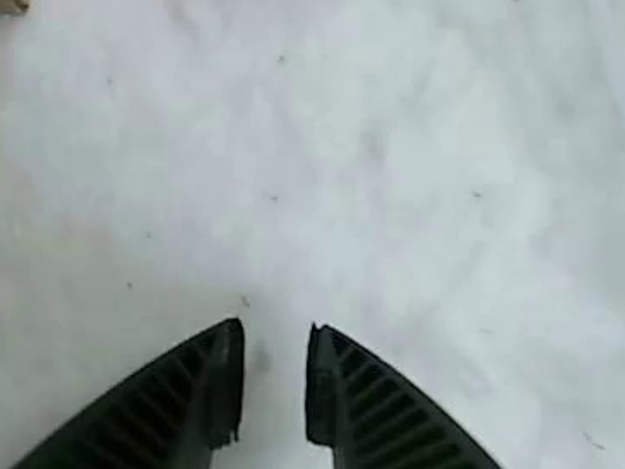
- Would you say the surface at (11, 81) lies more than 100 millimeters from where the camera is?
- Yes
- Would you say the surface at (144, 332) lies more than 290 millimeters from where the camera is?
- No
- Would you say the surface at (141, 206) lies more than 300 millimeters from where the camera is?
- No
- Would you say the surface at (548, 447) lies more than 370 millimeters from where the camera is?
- No
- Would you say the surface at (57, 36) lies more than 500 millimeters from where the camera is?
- No
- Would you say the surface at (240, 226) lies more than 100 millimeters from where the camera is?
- Yes
